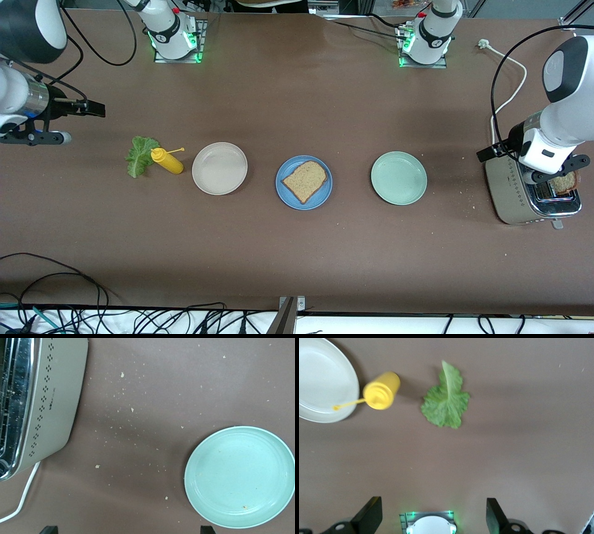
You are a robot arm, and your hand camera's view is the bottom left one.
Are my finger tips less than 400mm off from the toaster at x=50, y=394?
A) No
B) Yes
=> B
